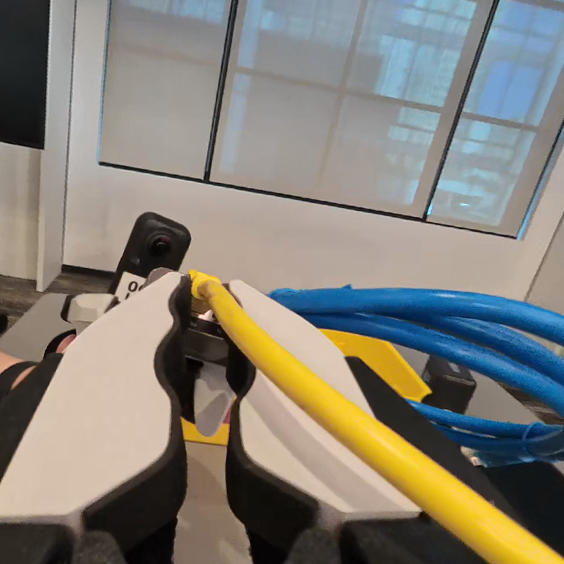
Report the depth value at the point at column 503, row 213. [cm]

336.8

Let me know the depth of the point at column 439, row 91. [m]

3.038

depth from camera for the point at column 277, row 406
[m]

0.082

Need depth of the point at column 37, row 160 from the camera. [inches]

93.3

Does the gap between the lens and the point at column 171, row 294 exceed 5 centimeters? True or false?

True

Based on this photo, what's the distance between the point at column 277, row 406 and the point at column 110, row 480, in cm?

3.3

